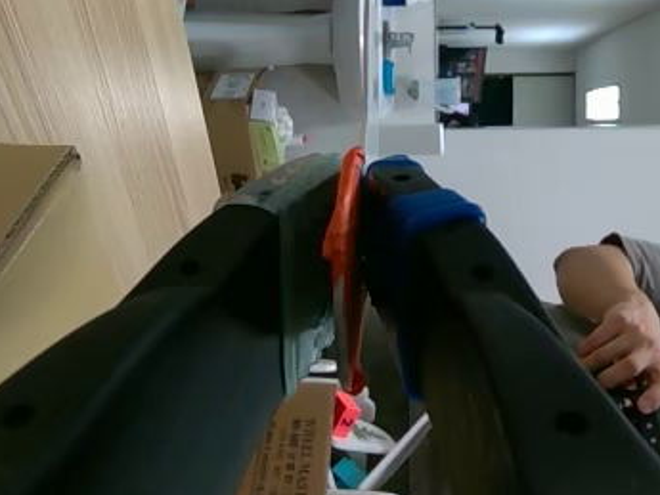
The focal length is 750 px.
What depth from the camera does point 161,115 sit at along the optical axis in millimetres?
504

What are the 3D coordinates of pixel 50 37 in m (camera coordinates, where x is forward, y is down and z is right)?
(0.360, -0.099, -0.131)

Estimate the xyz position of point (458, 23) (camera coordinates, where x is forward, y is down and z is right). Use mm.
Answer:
(2583, -800, 456)

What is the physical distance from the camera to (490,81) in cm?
256.1

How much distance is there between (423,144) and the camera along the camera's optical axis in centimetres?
225.5

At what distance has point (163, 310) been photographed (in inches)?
3.25

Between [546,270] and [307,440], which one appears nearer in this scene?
[307,440]

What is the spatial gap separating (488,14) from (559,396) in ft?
8.768

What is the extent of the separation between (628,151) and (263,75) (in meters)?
1.197

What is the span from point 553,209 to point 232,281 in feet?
8.003

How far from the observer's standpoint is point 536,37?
2.550 m

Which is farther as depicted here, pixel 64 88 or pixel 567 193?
pixel 567 193

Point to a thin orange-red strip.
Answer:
[343, 224]

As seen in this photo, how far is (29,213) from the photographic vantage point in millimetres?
155

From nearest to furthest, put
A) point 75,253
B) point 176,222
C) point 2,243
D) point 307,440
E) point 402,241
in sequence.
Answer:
point 402,241
point 2,243
point 75,253
point 176,222
point 307,440

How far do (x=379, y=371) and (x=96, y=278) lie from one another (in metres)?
0.753

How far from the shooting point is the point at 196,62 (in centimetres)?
225.2

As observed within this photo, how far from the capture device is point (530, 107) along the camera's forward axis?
254.4cm
